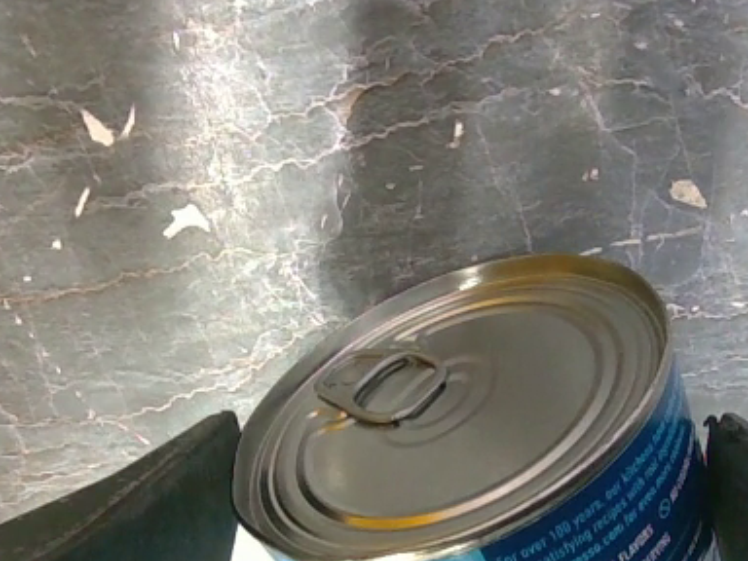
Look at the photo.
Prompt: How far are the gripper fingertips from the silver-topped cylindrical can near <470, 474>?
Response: 2.7 cm away.

